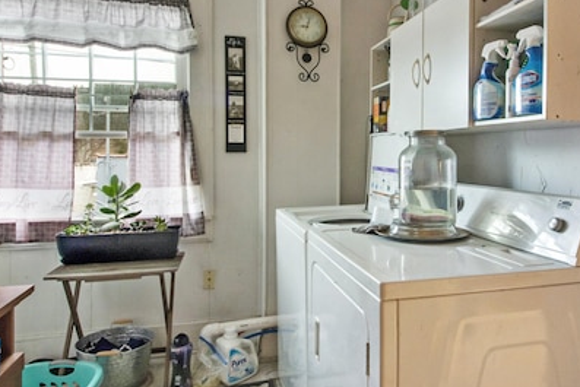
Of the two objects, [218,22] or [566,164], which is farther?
[218,22]

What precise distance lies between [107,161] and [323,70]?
4.58 feet

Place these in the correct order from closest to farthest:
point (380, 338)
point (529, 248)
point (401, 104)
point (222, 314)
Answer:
1. point (380, 338)
2. point (529, 248)
3. point (401, 104)
4. point (222, 314)

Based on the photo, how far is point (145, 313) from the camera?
286cm

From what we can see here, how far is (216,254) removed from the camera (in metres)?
2.89

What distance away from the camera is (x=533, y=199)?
1.25 metres

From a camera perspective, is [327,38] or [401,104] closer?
[401,104]

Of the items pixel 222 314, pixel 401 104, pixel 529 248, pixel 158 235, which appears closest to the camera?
pixel 529 248

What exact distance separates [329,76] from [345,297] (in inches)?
70.5

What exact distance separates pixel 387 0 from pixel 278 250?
1.86 m

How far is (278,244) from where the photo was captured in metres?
2.34

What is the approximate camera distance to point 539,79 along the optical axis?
1139mm

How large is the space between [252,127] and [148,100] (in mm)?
624

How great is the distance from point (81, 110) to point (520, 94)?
7.94 feet

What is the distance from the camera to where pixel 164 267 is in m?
2.34

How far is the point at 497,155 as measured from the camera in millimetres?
1796

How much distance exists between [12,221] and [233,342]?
4.55 feet

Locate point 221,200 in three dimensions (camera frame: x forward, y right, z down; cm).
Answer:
(286, -41, 4)

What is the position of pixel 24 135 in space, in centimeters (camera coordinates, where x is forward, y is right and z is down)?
(262, -144, -33)

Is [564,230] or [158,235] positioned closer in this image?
[564,230]

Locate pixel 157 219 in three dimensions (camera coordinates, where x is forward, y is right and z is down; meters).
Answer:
(2.62, -0.73, 0.14)

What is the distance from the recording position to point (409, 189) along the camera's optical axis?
178 centimetres

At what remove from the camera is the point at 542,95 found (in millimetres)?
1117
